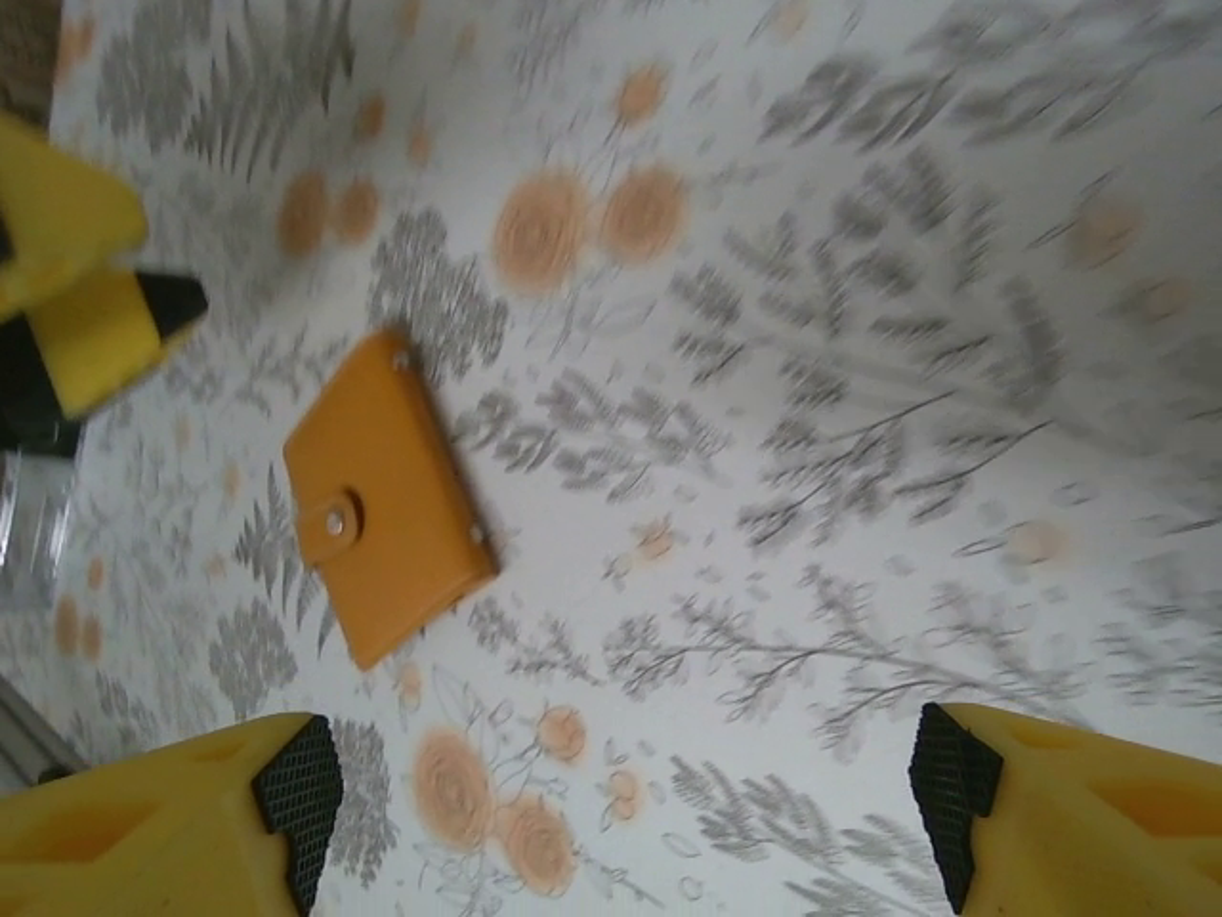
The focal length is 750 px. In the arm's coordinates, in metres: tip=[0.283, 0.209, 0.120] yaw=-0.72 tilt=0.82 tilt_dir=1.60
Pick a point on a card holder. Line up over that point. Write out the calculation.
Card holder: at (382, 495)
Where the gripper would land: (884, 647)
Gap right in the image ~ -0.171 m
Gap up in the image ~ 0.046 m
Image right, in the arm's axes = (cos(yaw), sin(yaw)) = (cos(-0.72), sin(-0.72)) = (0.752, -0.659)
Image up, in the arm's axes = (-sin(yaw), cos(yaw)) = (0.659, 0.752)
Move = gap right * image right + gap up * image up = -0.171 * (0.752, -0.659) + 0.046 * (0.659, 0.752) = (-0.098, 0.147) m
New position = tip + move = (0.283, 0.209) + (-0.098, 0.147) = (0.185, 0.356) m
Distance to move = sqrt((-0.098)**2 + 0.147**2) = 0.177 m
Lined up before moving (within 0.02 m)? 0.177 >= 0.02, so no
